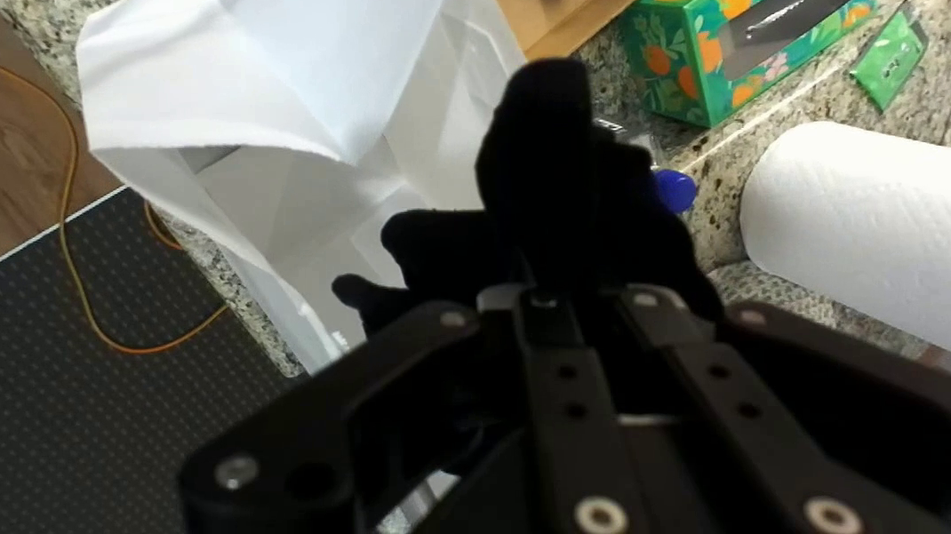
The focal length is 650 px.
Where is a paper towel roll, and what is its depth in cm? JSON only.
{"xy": [872, 208], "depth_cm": 50.2}
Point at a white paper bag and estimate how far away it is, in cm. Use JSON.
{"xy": [295, 73], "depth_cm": 22.8}
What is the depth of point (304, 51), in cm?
23.9
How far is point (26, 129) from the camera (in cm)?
116.5
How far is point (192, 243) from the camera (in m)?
0.513
